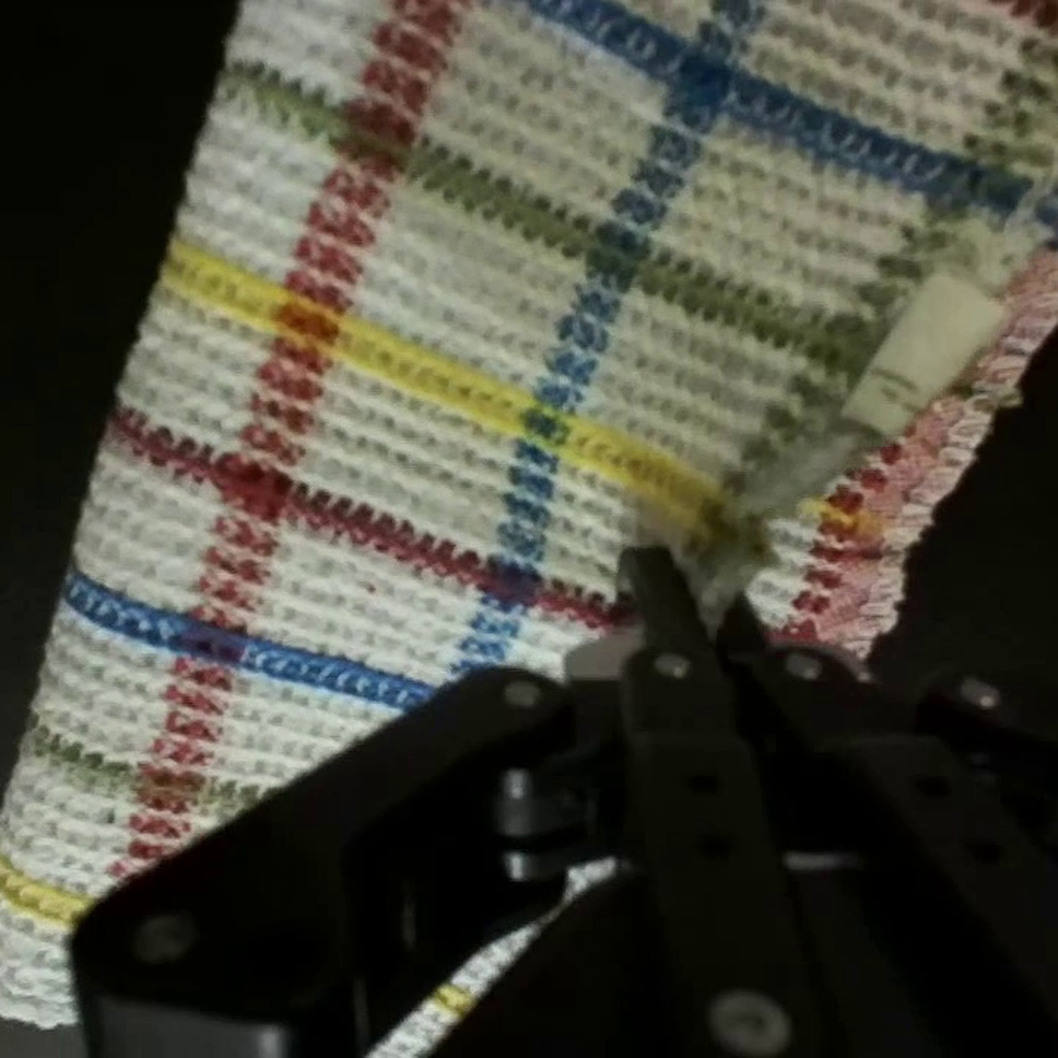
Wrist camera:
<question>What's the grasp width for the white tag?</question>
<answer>0.5 in</answer>
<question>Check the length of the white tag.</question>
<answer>1.1 in</answer>
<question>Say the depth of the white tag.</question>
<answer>7.0 in</answer>
